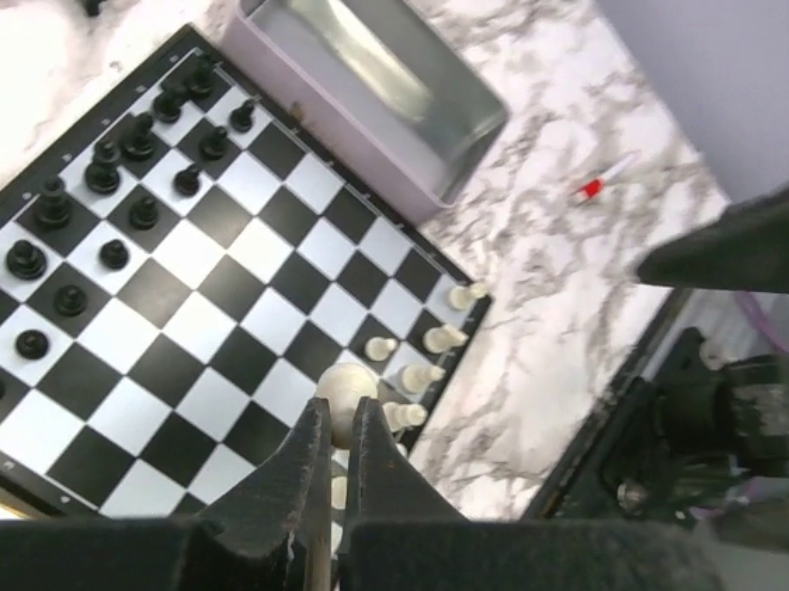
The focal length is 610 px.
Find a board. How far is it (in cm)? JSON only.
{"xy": [277, 270], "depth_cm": 38.3}
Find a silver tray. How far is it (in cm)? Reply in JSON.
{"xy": [339, 49], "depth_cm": 45.3}
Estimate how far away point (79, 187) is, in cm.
33.7
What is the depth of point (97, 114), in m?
0.349
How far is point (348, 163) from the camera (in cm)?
42.3
